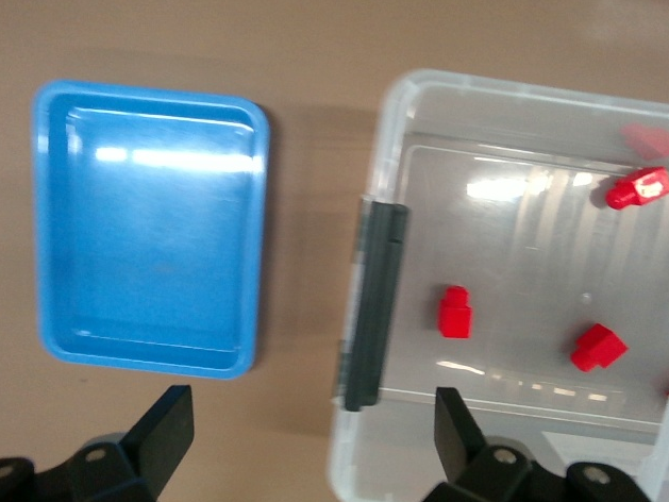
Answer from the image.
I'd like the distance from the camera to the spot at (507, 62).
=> Approx. 46.1cm
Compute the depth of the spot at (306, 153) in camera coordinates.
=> Approx. 48.5cm
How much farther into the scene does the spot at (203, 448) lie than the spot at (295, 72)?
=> Approx. 8.4cm
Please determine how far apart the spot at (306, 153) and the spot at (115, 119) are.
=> Approx. 22.7cm
